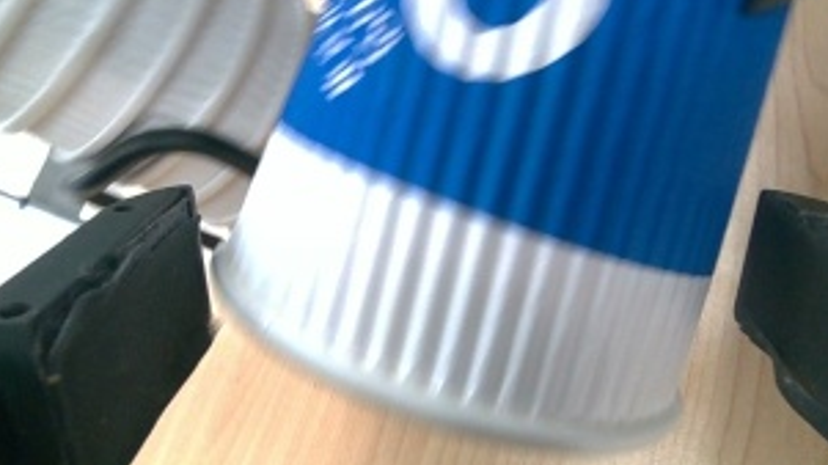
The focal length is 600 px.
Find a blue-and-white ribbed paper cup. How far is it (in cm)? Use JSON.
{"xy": [469, 254], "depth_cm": 6.9}
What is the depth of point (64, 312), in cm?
6.6
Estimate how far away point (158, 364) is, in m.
0.082
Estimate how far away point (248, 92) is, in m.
0.153
